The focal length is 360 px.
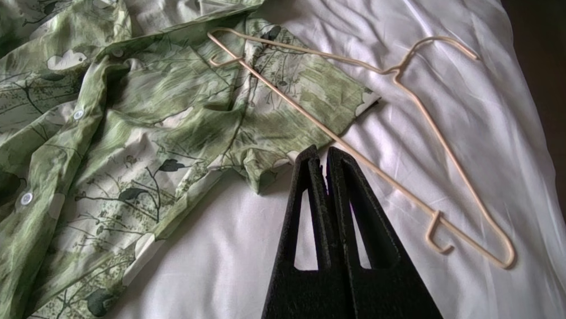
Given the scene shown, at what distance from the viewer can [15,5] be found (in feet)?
1.599

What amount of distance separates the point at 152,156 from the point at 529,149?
375mm

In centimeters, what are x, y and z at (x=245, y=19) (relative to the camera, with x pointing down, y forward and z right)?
(-17.3, 45.3, -4.6)

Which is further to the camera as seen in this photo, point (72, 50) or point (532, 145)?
point (72, 50)

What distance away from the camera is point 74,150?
0.355m

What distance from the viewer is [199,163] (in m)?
0.349

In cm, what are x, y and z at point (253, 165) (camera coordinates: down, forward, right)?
(0.5, 31.9, -2.6)

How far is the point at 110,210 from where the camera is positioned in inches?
12.82

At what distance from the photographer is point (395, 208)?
11.99 inches

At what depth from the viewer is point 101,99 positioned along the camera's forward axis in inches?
15.76

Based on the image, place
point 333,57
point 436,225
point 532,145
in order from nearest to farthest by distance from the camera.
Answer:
point 436,225, point 532,145, point 333,57

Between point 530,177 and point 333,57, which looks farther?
point 333,57

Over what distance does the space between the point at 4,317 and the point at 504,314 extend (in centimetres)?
38.3

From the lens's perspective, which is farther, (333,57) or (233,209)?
(333,57)

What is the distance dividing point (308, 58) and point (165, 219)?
0.244 metres

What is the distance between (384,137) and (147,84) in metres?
0.275

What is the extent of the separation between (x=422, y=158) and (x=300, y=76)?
16.5 centimetres

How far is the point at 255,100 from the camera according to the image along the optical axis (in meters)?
0.392

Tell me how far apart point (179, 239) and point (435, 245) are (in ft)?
0.705

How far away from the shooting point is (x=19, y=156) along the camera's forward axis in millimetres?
356

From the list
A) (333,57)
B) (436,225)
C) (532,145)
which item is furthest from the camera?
(333,57)

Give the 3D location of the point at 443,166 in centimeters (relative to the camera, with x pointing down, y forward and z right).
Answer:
(0.7, 32.4, 14.9)

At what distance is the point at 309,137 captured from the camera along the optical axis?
0.364 meters
